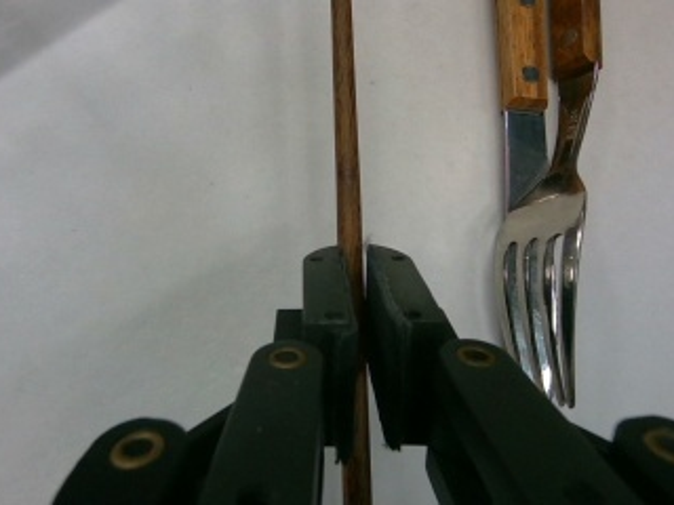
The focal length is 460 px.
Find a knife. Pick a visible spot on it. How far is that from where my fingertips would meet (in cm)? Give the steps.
Where the fingertips would meet: pixel (354, 283), depth ≈ 11.4 cm
Knife: pixel (519, 173), depth ≈ 13.8 cm
Forward = object depth - fingertip depth = 13.8 - 11.4 = 2.4 cm
Right of the fingertips ≈ 5.2 cm
Down from the fingertips ≈ -3.2 cm
Distance = √(forward² + right² + down²) = √(2.4² + 5.2² + (-3.2)²) = 6.6 cm
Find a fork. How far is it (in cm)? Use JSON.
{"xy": [540, 232], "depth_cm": 12.7}
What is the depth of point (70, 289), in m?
0.122
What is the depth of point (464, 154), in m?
0.143
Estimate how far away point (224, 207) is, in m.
0.131
